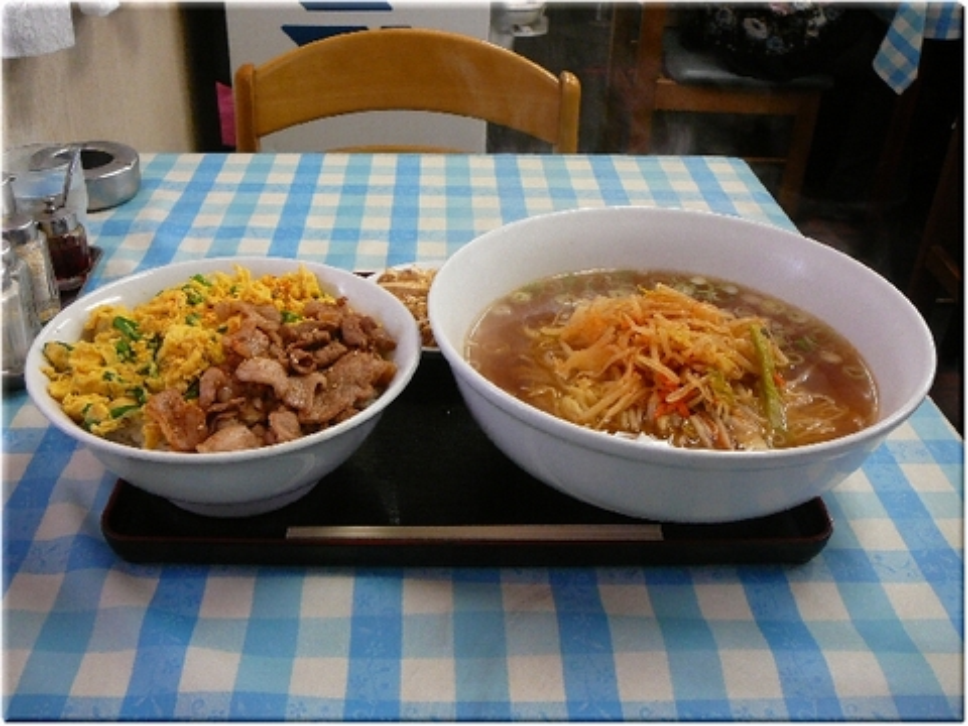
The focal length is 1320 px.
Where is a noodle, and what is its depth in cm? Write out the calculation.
Position in the image: (674, 364)
Opposite edges: (472, 335), (872, 392)
Span in pixels = sqrt((872 - 472)^2 + (392 - 335)^2) = 404 px
True span ≈ 21.8 cm
Distance from the camera = focal length * true span / span in pixels = 1320 * 21.8 / 404 = 71.2 cm
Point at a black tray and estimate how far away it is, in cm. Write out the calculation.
Position in the image: (446, 513)
Opposite edges: (107, 507), (827, 519)
Span in pixels = sqrt((827 - 107)^2 + (519 - 507)^2) = 720 px
True span ≈ 36.9 cm
Distance from the camera = focal length * true span / span in pixels = 1320 * 36.9 / 720 = 67.7 cm
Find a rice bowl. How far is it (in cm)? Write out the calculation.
Position in the image: (228, 468)
Opposite edges: (43, 412), (406, 384)
Span in pixels = sqrt((406 - 43)^2 + (412 - 384)^2) = 364 px
True span ≈ 17.9 cm
Distance from the camera = focal length * true span / span in pixels = 1320 * 17.9 / 364 = 64.9 cm
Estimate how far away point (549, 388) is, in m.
0.720
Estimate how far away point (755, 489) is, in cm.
62.0
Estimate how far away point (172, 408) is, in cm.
66.5
